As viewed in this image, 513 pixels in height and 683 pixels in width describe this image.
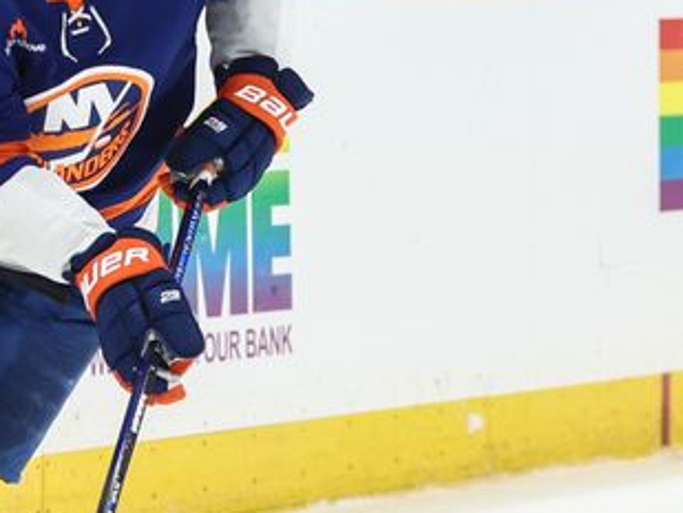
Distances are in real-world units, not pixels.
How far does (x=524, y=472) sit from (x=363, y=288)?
0.77m

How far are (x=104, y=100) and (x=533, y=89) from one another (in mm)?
4340

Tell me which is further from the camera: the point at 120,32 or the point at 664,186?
the point at 664,186

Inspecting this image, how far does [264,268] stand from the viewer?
33.4 feet

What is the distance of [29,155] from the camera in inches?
256

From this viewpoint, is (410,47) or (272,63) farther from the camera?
(410,47)

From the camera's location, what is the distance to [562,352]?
37.1ft

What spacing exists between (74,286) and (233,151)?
55 cm

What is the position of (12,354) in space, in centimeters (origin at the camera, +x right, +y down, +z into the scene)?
(-40, 12, 714)

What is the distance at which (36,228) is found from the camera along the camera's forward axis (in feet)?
21.0

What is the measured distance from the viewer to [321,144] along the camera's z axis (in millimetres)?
10373

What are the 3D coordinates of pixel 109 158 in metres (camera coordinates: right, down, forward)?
(-0.28, -0.12, 7.10)

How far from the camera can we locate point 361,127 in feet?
34.5

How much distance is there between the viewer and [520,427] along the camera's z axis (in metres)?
11.2

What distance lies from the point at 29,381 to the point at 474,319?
3.85 m

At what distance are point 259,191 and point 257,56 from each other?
2812 millimetres

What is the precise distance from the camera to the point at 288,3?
24.4ft

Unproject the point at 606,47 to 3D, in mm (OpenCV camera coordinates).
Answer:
(506, -399, 11386)

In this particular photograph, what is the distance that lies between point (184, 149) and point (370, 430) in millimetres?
3687

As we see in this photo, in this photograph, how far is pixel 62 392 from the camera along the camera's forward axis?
24.0 feet

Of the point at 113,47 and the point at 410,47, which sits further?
the point at 410,47
